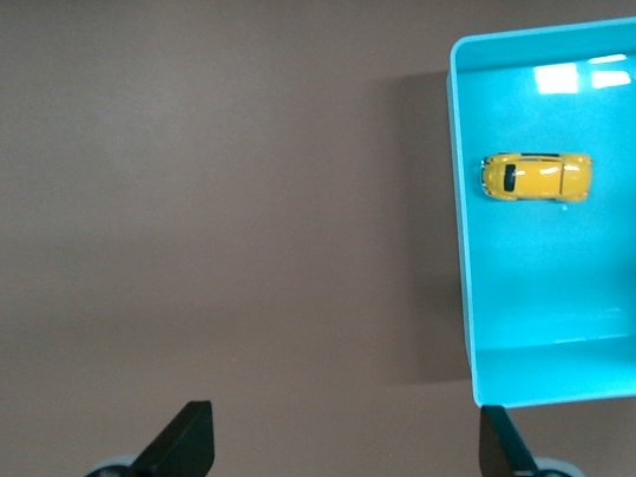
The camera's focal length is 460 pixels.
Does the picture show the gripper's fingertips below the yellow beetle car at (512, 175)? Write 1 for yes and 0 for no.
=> 1.
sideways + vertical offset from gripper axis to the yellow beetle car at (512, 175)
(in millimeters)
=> Shift 140 millimeters right and 97 millimeters up.
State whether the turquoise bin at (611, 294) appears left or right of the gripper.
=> Pretty sure it's right.
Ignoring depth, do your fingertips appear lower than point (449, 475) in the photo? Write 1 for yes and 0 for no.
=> 0.
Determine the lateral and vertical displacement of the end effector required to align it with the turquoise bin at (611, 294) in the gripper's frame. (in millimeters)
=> You'd move 267 millimeters right and 29 millimeters down.
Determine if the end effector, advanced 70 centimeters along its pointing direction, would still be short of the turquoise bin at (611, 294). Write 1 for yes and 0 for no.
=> 0
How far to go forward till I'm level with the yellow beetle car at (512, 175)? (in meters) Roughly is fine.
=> Something like 0.28 meters.
